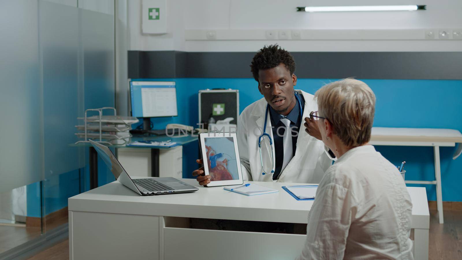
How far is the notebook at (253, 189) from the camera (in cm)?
159.6
